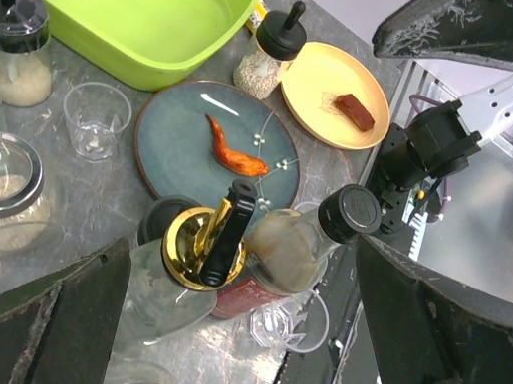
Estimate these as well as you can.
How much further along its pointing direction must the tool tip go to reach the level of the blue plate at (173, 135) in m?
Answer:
Looks like 0.283 m.
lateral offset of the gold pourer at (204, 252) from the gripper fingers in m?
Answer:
Approximately 0.014 m left.
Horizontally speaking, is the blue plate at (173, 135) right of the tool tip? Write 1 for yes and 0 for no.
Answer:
0
